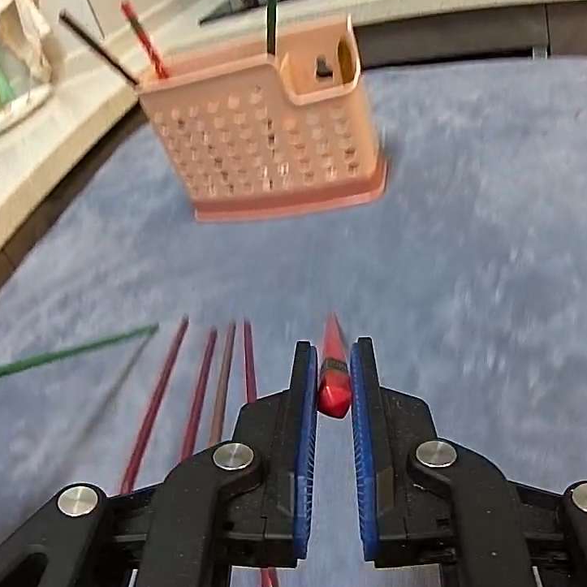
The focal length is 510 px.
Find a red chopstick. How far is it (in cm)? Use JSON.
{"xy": [127, 8], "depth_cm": 41.2}
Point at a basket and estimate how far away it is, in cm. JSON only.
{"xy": [262, 136], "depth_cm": 40.1}
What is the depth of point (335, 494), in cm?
24.6
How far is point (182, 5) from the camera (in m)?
1.136
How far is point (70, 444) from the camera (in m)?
0.305
